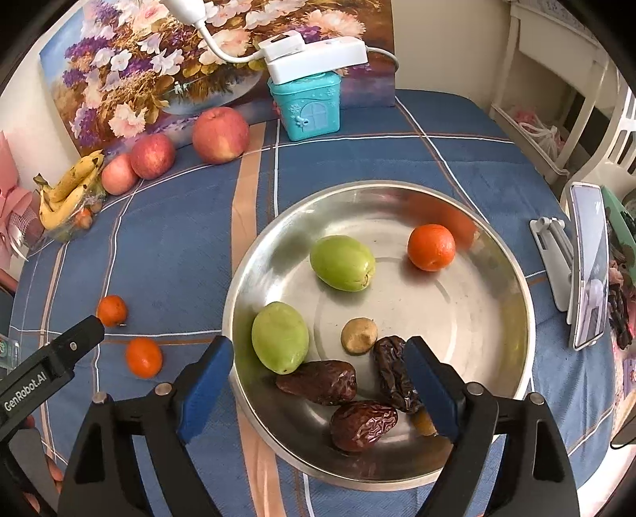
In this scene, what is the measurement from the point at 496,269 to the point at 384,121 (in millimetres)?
256

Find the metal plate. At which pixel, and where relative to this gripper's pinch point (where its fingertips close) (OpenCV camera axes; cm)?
[513,286], offset (15.7, -2.5, 2.0)

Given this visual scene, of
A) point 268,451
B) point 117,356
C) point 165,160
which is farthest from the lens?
point 165,160

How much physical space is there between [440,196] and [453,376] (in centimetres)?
16.6

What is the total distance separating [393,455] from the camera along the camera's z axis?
12.6 centimetres

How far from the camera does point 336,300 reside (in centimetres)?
19.1

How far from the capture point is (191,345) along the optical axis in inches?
7.31

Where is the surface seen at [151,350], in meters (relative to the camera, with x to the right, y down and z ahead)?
(-0.141, 0.066, 0.166)

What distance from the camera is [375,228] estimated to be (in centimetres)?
20.9

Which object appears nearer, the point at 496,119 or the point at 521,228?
the point at 521,228

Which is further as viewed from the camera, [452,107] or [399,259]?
[452,107]

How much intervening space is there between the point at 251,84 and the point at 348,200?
0.254 m

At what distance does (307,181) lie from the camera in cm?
24.0

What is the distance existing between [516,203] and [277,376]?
317 millimetres

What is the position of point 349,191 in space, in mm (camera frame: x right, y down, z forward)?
(28, -69, 197)

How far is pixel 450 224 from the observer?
0.188 meters

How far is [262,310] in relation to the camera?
0.165 meters

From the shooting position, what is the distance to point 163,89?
237 millimetres
